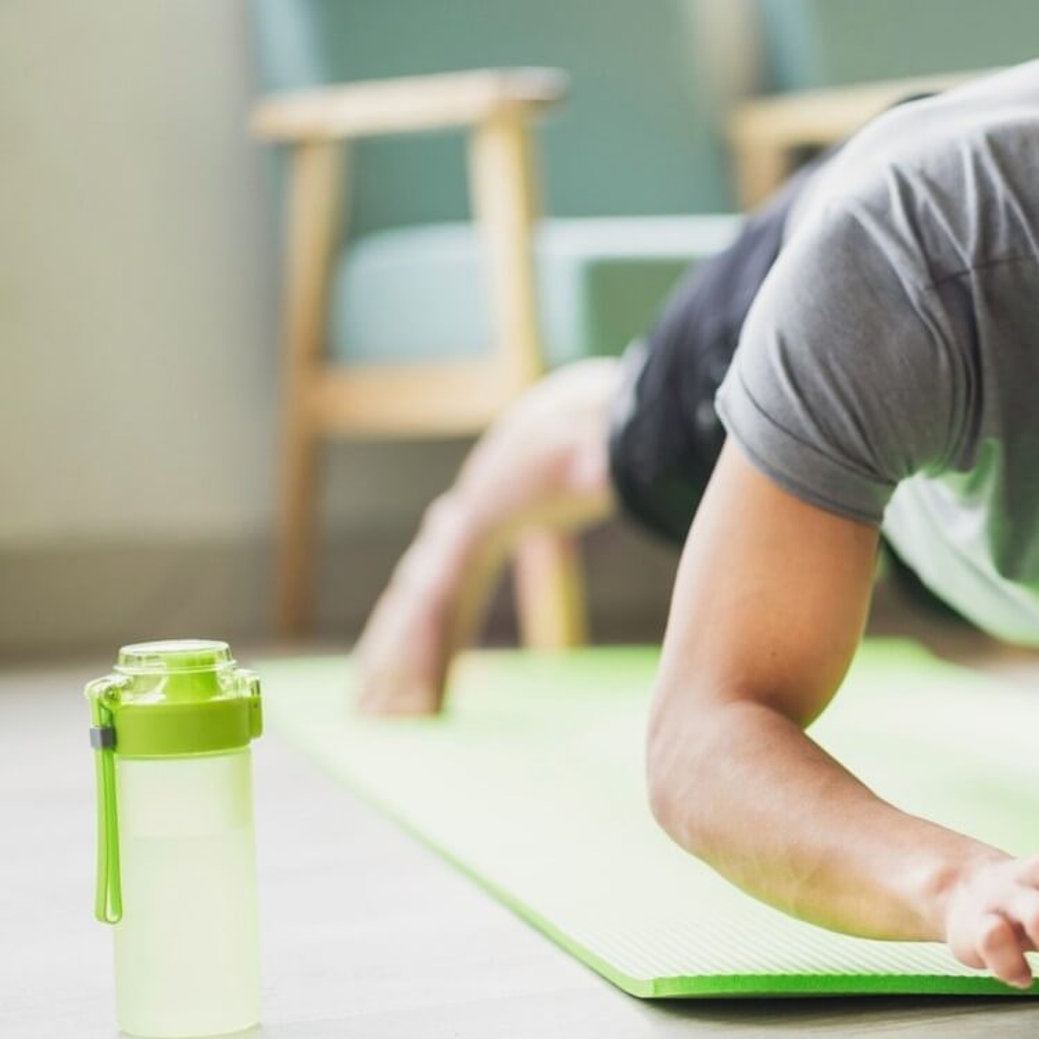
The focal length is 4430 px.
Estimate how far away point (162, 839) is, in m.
2.07
